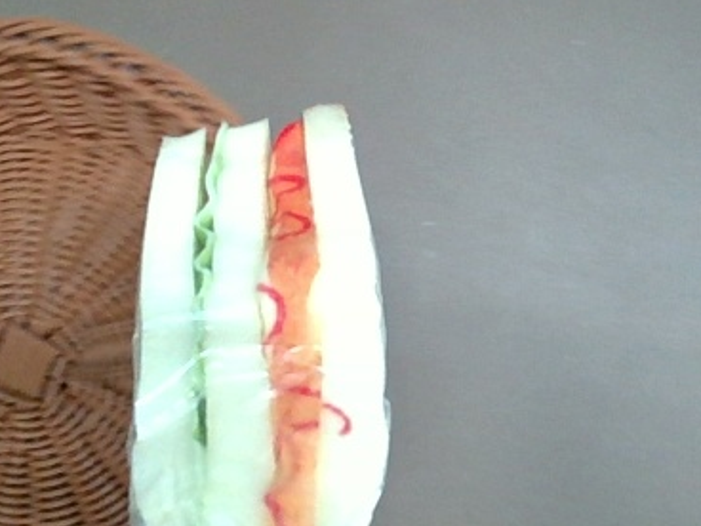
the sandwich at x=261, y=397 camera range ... 14.0 centimetres
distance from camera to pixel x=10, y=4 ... 35.4 centimetres
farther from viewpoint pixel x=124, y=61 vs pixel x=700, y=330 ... pixel x=700, y=330
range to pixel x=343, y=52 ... 35.4 centimetres
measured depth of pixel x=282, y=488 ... 13.1 centimetres
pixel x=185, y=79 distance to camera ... 29.7 centimetres
